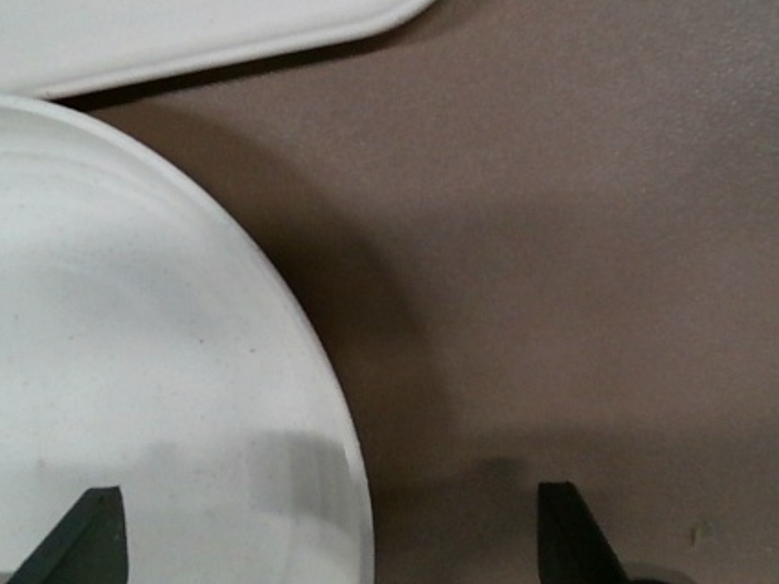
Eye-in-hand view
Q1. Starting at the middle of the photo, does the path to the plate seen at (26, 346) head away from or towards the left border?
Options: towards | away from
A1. towards

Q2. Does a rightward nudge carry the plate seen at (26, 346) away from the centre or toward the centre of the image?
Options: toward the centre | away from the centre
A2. toward the centre

